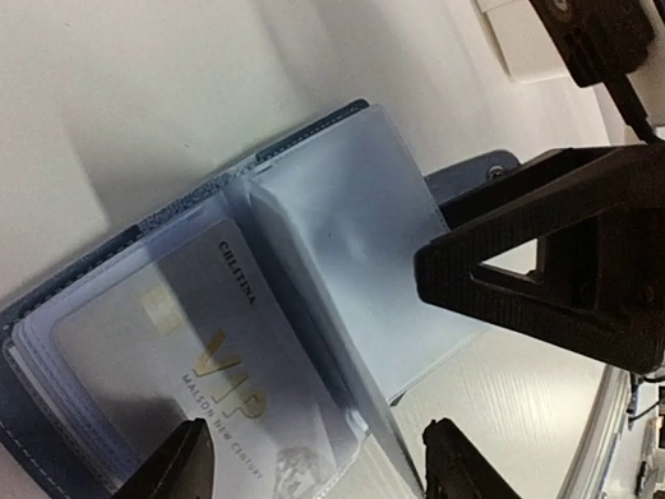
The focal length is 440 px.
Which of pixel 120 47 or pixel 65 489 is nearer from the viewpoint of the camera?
pixel 65 489

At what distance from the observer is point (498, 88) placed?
0.27 metres

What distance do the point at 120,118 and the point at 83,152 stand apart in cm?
1.4

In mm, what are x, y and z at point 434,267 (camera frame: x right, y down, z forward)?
(28, 5, 120)

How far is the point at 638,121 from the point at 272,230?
12.9cm

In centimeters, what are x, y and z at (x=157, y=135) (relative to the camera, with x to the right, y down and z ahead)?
(-4.8, -3.1, 11.0)

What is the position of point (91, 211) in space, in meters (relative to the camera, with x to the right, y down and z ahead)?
(-0.060, -0.009, 0.097)

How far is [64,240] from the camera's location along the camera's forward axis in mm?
91

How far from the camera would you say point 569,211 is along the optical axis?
103 mm

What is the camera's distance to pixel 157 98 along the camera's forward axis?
0.364ft

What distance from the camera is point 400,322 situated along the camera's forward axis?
0.14 m

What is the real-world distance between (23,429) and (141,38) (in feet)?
0.36

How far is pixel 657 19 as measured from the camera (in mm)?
98

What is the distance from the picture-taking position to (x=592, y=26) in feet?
0.37

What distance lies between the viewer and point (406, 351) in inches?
5.47

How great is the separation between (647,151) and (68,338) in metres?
0.15

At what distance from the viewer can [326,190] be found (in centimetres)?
13.8

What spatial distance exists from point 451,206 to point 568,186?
0.06 m

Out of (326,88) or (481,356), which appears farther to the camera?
(481,356)

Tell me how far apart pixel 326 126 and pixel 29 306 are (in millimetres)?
111

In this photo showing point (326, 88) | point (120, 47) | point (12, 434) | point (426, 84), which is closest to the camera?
point (12, 434)

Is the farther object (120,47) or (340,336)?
(340,336)

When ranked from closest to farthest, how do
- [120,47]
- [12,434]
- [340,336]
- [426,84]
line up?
[12,434], [120,47], [340,336], [426,84]
